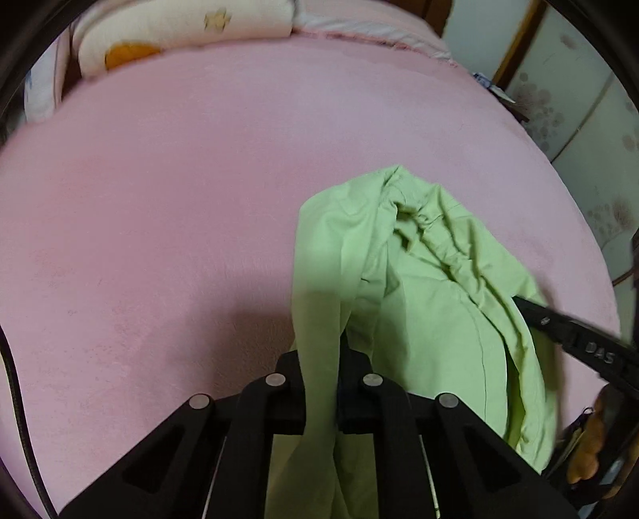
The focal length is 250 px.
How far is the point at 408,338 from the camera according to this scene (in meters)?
0.13

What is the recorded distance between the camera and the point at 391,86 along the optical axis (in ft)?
1.07

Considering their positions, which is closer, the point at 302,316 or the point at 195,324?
the point at 302,316

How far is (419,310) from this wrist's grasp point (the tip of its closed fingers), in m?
0.06

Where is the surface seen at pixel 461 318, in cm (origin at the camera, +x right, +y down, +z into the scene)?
(9.5, 3.2, 14.2)

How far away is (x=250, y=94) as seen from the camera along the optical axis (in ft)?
0.80

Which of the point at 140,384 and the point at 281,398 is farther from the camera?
the point at 140,384

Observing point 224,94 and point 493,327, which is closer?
point 493,327

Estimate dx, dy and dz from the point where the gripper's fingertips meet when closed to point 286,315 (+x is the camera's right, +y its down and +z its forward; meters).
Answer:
(-0.018, -0.010, 0.006)

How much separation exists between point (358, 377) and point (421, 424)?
0.03 meters

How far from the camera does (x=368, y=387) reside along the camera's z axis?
0.239 ft

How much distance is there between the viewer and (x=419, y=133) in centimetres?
25.7

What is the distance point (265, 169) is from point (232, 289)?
103 millimetres

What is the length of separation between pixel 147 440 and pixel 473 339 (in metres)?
0.18

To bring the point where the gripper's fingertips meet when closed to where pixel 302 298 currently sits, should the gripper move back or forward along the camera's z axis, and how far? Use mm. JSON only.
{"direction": "back", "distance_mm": 31}

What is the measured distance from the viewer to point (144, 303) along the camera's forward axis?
0.403ft

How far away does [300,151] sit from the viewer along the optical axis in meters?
0.20

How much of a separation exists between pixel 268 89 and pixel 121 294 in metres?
0.29

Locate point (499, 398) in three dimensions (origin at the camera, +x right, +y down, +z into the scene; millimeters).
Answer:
(128, 90, 122)

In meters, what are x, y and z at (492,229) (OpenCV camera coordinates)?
(0.174, -0.041, 0.201)

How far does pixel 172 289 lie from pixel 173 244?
32mm

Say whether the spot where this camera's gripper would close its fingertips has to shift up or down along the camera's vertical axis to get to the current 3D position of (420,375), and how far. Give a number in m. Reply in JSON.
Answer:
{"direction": "down", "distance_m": 0.024}

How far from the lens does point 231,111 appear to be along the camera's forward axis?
0.22 metres

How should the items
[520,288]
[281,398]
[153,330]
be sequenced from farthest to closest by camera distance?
1. [520,288]
2. [153,330]
3. [281,398]

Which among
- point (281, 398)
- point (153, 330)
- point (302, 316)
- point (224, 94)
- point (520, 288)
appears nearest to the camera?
point (281, 398)

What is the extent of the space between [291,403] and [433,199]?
16.6 cm

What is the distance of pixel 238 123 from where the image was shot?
0.21 m
